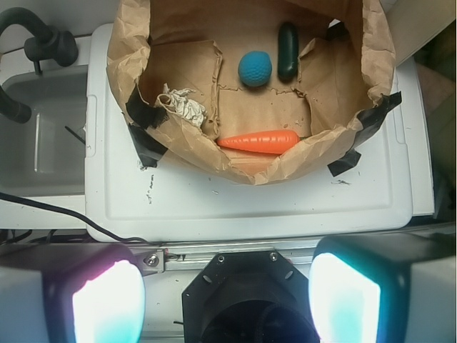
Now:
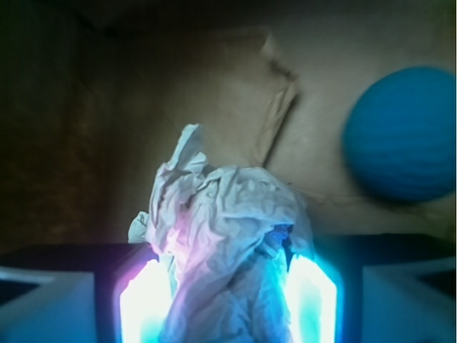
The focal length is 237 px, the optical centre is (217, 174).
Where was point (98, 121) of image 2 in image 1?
[146, 76]
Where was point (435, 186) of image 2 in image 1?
[261, 69]
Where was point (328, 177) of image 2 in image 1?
[237, 82]
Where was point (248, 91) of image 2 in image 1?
[208, 58]
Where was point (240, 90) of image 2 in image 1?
[205, 58]
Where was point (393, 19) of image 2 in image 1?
[247, 35]
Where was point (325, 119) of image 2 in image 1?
[233, 65]
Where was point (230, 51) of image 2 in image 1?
[200, 47]
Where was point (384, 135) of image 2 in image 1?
[247, 60]
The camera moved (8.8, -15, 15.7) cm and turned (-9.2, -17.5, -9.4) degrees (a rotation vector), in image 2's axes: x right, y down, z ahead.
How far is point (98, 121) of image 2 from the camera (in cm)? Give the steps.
Match in image 1: (146, 76)
Lens distortion: small
With the camera's turn undone = (146, 76) rotated by (9.2, 17.5, 9.4) degrees = (238, 27)
Disparity in x = 238 − 98 = 140 px
Pixels from centre = 238 − 217 = 21 px
Depth = (focal length × move right − pixels from centre × move ahead) / disparity = (237 × 8.8 − 21 × 15.7) / 140 = (2085.6 − 329.7) / 140 = 1755.9 / 140 = 12.5 cm
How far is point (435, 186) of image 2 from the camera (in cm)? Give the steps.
Match in image 1: (261, 69)
Lens distortion: too large to triangulate
Estimated depth ≈ 6.1 cm
